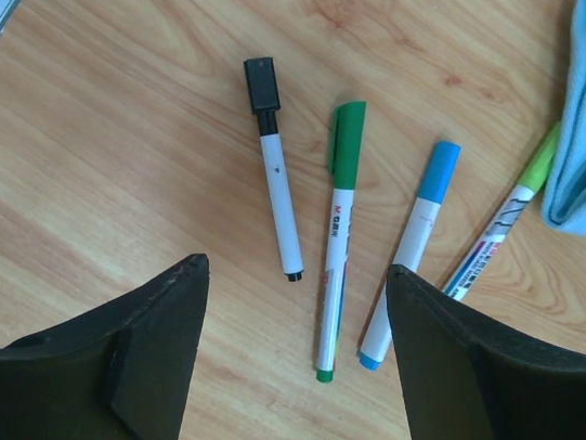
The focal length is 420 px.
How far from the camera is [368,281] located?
0.222 m

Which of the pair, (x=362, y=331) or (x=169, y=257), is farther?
(x=362, y=331)

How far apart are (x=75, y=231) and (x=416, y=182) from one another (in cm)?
16.8

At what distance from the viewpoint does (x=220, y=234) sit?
8.14 inches

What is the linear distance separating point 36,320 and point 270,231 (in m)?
0.118

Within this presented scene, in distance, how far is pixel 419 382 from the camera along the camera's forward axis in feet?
0.348

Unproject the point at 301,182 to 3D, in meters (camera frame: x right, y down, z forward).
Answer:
(0.004, -0.018, 0.209)

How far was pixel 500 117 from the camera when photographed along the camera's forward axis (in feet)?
0.719

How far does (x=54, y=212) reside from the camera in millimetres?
193

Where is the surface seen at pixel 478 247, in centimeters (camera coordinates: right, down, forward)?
(9.8, 1.5, 22.1)

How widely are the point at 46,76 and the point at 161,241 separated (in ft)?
0.289

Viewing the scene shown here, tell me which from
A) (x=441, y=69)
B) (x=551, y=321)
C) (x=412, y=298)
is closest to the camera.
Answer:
(x=412, y=298)

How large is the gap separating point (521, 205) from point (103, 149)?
0.683 ft

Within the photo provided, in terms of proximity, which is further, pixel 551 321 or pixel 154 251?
pixel 551 321

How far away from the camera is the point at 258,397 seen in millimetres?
223

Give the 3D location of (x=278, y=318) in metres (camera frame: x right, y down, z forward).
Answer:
(-0.007, 0.050, 0.218)

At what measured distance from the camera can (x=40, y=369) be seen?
0.055 m

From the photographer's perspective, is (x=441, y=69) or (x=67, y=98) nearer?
(x=67, y=98)

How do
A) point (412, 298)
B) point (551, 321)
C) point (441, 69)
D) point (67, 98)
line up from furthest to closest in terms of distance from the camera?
point (551, 321) → point (441, 69) → point (67, 98) → point (412, 298)

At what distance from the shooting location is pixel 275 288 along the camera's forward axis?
0.706ft

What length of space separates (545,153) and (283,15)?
5.87 inches

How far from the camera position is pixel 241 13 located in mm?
192

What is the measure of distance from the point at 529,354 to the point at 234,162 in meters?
0.156
